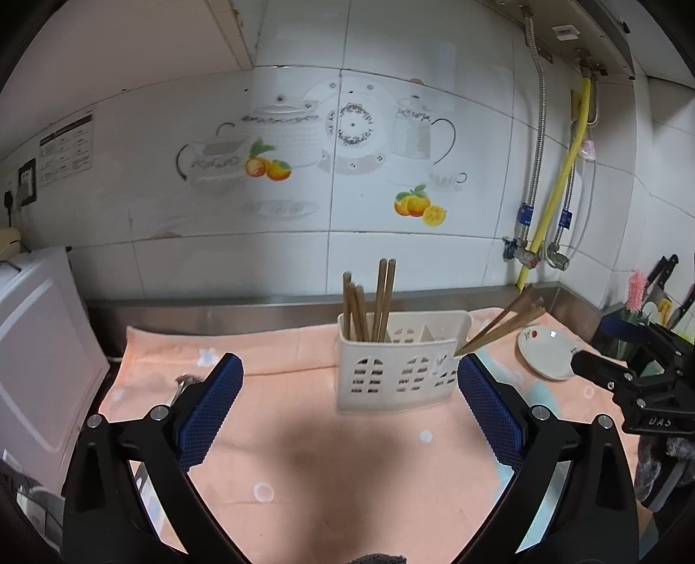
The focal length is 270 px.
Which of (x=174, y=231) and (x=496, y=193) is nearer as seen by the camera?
(x=174, y=231)

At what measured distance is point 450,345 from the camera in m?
0.32

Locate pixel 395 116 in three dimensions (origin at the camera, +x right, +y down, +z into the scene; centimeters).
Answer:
(6.8, -24.2, 33.8)

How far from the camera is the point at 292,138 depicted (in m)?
0.32

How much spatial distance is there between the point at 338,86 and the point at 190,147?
0.22 meters

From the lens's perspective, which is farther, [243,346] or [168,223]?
[243,346]

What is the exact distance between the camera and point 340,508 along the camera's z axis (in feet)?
0.73

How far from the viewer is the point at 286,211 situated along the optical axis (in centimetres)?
37.0

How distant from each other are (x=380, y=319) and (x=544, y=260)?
534 mm

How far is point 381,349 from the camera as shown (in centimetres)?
30.3

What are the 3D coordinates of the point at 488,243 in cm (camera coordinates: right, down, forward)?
(27.5, -7.4, 47.8)

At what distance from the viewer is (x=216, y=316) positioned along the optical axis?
0.39m

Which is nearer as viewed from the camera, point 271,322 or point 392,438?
point 392,438

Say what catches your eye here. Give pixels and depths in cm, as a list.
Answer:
- peach towel (282, 456): 28.0 cm
- white utensil caddy (398, 369): 32.2 cm

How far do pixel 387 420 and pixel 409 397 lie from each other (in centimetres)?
4.7

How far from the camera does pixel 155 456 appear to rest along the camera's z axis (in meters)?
0.04

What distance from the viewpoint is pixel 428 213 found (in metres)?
0.42

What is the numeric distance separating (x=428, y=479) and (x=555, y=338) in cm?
47.5
